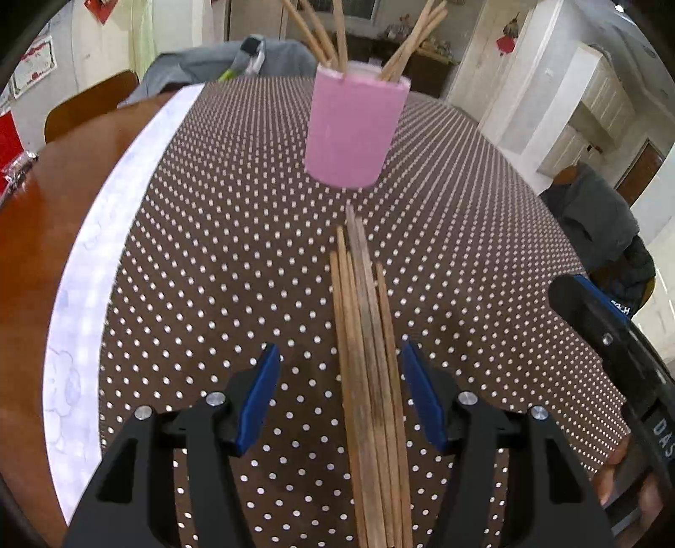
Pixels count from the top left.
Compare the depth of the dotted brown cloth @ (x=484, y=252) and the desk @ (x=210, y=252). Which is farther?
the dotted brown cloth
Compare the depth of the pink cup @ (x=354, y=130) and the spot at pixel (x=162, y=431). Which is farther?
the pink cup @ (x=354, y=130)
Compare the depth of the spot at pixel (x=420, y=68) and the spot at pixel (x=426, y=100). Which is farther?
the spot at pixel (x=420, y=68)
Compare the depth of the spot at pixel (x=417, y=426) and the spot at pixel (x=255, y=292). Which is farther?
the spot at pixel (x=255, y=292)
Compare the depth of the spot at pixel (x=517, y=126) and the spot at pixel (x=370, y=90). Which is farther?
the spot at pixel (x=517, y=126)
